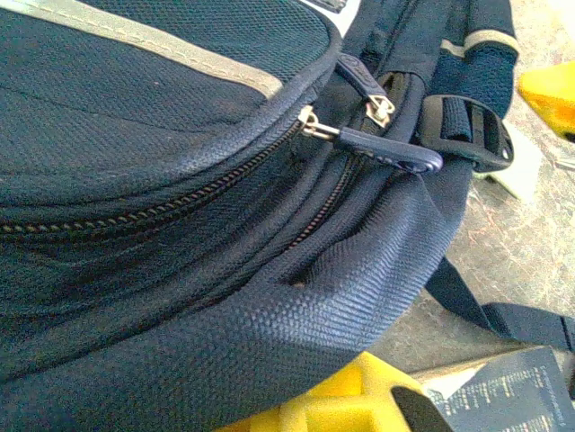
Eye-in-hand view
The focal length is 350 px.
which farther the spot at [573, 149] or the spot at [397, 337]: The spot at [573, 149].
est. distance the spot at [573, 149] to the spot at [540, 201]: 0.108 meters.
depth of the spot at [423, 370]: 0.204 meters.
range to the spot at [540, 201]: 0.310 meters.
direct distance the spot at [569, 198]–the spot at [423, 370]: 0.247 meters.
